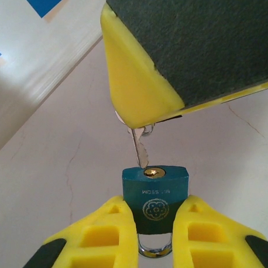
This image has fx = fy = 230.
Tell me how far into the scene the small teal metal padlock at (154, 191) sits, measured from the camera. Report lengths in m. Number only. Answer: 0.084
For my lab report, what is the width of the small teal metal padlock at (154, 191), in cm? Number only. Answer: 2.3
